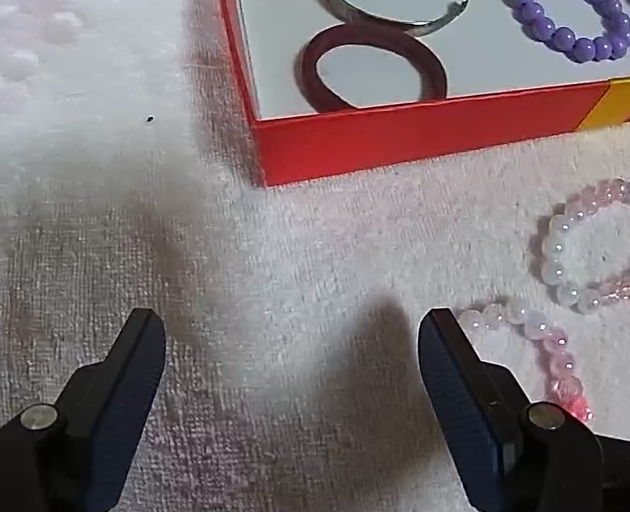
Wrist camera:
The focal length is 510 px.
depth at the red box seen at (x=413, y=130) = 14.3 cm
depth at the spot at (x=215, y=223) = 15.7 cm
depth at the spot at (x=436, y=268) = 14.9 cm
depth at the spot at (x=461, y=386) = 9.3 cm
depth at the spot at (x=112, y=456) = 7.9 cm
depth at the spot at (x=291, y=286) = 14.9 cm
